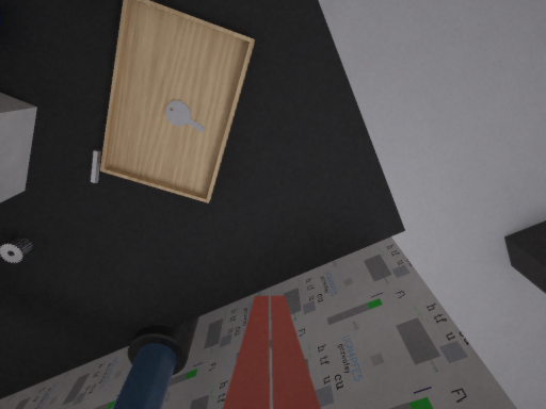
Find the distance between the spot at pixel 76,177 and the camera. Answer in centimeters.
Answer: ~40.1 cm
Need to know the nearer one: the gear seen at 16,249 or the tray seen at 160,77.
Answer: the tray
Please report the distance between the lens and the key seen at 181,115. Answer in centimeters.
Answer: ~36.9 cm
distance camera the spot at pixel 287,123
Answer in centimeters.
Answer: ~37.9 cm
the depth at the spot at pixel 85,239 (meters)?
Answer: ~0.435 m
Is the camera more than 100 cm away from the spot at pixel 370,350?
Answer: no
